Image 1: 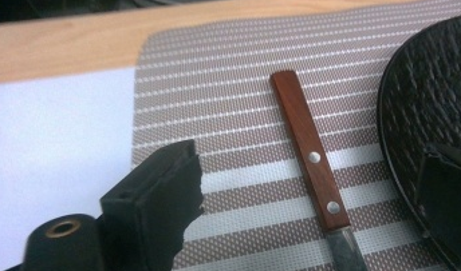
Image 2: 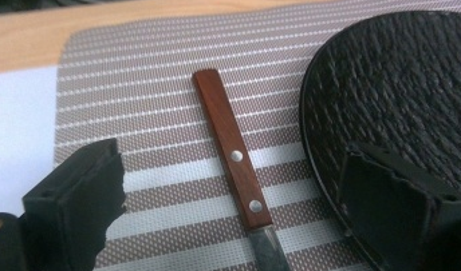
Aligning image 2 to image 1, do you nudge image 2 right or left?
right
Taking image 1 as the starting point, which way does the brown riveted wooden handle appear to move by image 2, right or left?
left
